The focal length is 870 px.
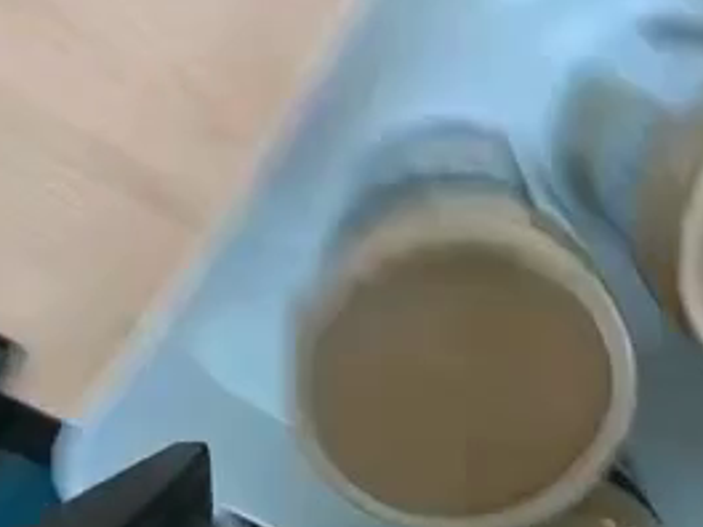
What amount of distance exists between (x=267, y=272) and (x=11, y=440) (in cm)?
10.7

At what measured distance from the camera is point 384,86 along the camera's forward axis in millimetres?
243

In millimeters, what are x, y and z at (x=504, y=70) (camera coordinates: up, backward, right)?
(52, -238, 42)

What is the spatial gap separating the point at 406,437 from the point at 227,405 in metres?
0.138

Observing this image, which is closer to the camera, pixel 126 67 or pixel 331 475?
pixel 331 475

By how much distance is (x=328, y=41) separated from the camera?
0.240m

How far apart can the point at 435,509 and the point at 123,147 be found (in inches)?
5.96

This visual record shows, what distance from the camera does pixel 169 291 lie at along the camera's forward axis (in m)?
0.268

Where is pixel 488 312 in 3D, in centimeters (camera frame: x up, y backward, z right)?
(-0.8, -14.2, 2.3)

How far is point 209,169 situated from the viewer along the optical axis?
25.5 centimetres

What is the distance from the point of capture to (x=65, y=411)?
0.284 metres

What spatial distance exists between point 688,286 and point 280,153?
14.3cm

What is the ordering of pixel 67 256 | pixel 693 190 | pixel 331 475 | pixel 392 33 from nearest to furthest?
1. pixel 693 190
2. pixel 331 475
3. pixel 392 33
4. pixel 67 256

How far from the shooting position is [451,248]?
5.49 inches

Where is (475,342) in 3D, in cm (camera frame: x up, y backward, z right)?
(-1.3, -14.4, 2.1)

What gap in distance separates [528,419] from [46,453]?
0.654ft

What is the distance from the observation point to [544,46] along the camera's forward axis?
0.235 metres

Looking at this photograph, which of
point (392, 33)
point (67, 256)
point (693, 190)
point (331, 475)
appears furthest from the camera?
point (67, 256)

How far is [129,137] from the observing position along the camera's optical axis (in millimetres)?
254

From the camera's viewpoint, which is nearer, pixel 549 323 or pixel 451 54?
pixel 549 323

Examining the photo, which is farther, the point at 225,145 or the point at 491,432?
the point at 225,145

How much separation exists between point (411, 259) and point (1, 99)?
0.164 metres

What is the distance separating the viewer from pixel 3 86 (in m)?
0.253
